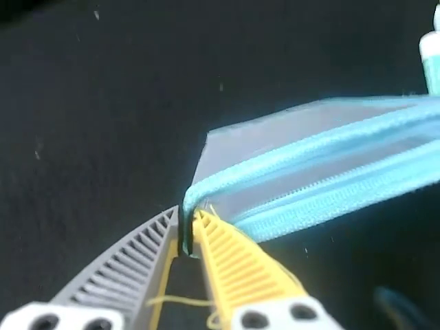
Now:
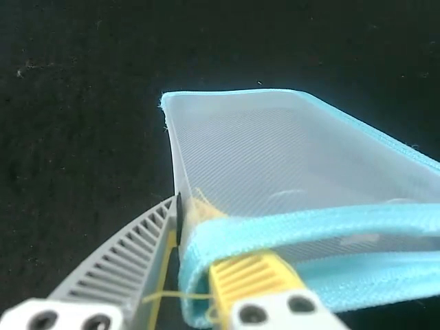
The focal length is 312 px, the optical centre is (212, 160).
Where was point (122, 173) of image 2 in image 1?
[150, 196]
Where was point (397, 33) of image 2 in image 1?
out of view
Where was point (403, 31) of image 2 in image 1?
out of view
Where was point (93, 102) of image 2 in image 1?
[107, 150]
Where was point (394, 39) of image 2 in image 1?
out of view
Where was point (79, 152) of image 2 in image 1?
[113, 193]
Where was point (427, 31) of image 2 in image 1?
out of view
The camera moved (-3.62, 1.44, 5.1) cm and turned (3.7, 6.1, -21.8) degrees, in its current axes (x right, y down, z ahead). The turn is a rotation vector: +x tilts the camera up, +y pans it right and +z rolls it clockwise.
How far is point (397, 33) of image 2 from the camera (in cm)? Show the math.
Match in image 1: out of view, so can't triangulate
Estimated depth ≈ 33.7 cm
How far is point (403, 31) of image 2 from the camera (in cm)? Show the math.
Match in image 1: out of view, so can't triangulate
Estimated depth ≈ 33.9 cm
